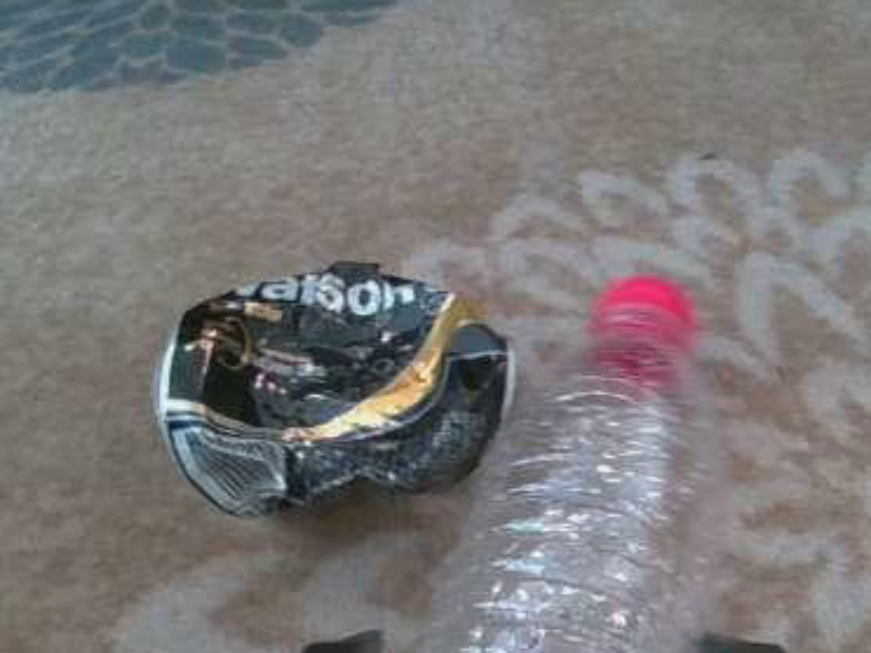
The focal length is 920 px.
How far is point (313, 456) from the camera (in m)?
0.249
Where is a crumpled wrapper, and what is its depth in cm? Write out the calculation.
Position in the image: (329, 414)
Edge pixels: (156, 411), (515, 356)
Apparent size = √((515 - 156)² + (411 - 356)²) = 363 px
Actual size ≈ 10.0 cm
Distance = focal length × actual size / apparent size = 920 × 10.0 / 363 = 25.3 cm
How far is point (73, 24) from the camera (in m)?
0.602
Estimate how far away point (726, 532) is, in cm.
26.8
